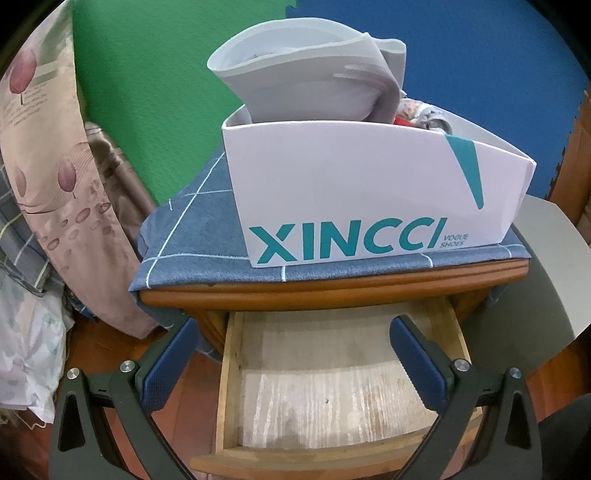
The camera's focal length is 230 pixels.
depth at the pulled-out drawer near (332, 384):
309 mm
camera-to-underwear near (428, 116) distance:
174 mm
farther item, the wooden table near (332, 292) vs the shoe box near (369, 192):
the wooden table
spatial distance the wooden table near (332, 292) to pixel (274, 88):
157 mm
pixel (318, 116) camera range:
135 mm
